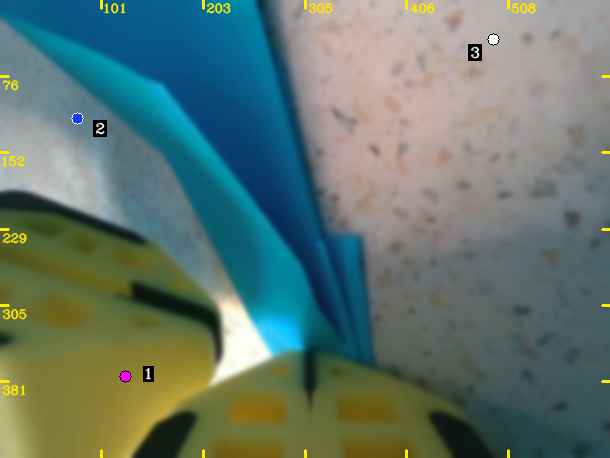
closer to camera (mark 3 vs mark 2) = mark 3
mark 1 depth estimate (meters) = 0.067
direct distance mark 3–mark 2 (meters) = 0.164
